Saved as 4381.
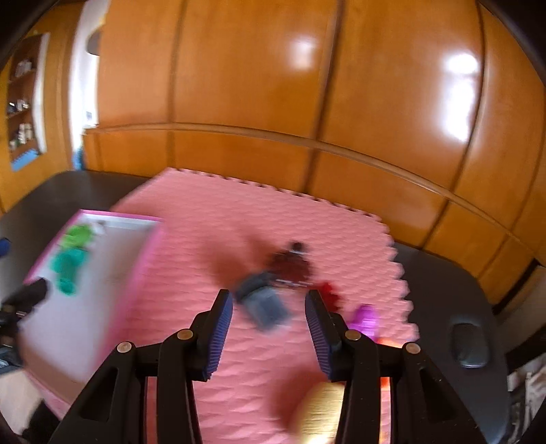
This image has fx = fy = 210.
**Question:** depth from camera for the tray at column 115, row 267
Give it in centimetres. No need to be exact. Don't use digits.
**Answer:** Twenty-five centimetres.

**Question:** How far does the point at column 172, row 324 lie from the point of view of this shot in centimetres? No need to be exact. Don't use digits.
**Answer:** Twenty-one centimetres.

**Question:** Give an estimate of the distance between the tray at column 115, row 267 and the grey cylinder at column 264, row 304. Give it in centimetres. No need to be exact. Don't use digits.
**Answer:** Twenty-three centimetres.

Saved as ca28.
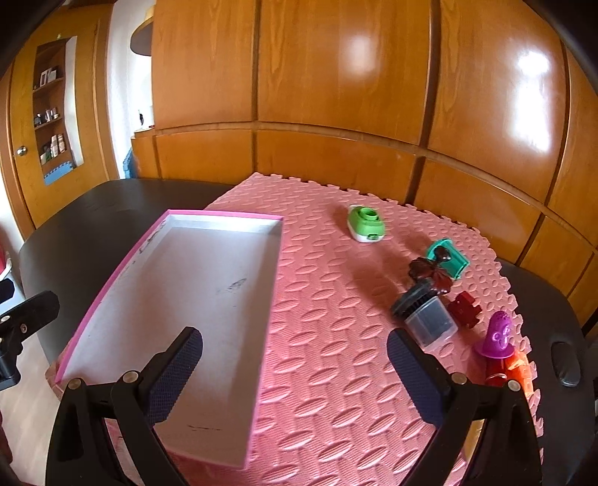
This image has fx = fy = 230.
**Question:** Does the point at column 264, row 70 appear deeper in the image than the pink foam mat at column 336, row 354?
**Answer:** Yes.

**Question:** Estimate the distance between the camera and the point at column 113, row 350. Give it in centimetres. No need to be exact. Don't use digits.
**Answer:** Seventeen centimetres.

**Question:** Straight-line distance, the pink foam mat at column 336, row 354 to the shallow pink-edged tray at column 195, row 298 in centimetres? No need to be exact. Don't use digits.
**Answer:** Sixteen centimetres.

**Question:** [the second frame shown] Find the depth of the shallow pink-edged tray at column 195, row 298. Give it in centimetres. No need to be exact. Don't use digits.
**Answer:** Twenty-three centimetres.

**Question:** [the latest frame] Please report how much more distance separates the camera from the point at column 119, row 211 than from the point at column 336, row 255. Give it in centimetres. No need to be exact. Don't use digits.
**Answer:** Sixteen centimetres.

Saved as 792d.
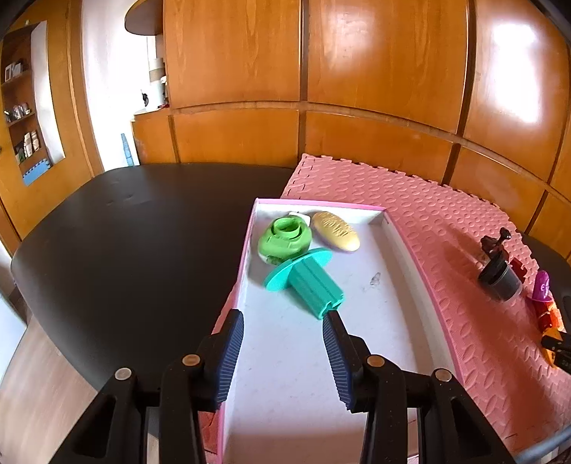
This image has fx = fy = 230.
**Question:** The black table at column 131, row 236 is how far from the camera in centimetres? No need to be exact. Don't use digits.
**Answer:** Thirty-six centimetres.

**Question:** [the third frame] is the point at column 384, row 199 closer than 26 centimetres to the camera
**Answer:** No.

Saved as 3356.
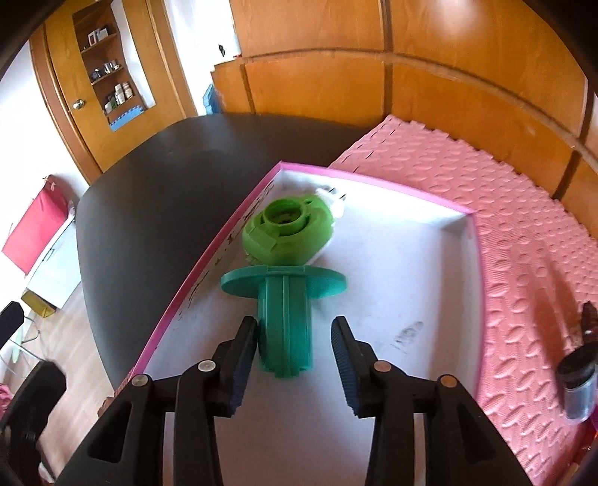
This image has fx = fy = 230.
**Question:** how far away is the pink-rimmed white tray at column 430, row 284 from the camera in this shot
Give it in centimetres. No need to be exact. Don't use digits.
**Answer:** Fifteen centimetres.

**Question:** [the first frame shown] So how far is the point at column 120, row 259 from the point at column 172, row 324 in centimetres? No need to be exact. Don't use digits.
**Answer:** Fourteen centimetres.

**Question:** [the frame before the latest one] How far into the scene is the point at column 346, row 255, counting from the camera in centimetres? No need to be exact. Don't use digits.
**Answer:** Twenty-eight centimetres.

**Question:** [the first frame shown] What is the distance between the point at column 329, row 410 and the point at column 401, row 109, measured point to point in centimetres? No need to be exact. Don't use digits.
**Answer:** Fifty-three centimetres.

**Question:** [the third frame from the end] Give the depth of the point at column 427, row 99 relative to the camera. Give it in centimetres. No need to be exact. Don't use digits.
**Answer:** Thirty-two centimetres.

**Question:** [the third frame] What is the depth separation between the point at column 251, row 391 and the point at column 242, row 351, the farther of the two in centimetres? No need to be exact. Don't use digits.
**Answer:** Three centimetres.

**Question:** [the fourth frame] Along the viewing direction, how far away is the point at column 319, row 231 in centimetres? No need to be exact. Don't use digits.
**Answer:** Fifteen centimetres.

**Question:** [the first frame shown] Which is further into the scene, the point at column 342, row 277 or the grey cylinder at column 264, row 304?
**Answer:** The point at column 342, row 277.

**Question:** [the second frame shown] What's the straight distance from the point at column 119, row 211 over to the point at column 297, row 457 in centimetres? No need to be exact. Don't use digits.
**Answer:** Sixty-five centimetres.

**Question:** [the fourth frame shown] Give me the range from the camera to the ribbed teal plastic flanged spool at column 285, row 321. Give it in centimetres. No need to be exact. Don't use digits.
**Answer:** Twelve centimetres.

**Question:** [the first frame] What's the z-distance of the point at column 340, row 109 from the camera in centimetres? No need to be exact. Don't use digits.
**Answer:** Thirty-seven centimetres.

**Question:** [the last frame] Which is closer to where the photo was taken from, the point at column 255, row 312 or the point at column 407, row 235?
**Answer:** The point at column 255, row 312.

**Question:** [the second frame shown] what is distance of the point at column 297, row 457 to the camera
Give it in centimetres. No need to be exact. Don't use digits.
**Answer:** Thirteen centimetres.

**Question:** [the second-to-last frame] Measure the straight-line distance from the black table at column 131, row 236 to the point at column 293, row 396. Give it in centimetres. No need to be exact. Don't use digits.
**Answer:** Thirty-eight centimetres.

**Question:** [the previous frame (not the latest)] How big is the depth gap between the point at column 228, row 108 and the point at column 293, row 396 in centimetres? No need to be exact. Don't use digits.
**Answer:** Thirty-nine centimetres.

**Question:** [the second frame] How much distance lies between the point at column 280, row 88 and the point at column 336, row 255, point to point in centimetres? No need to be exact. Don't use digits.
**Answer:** Thirty-nine centimetres.

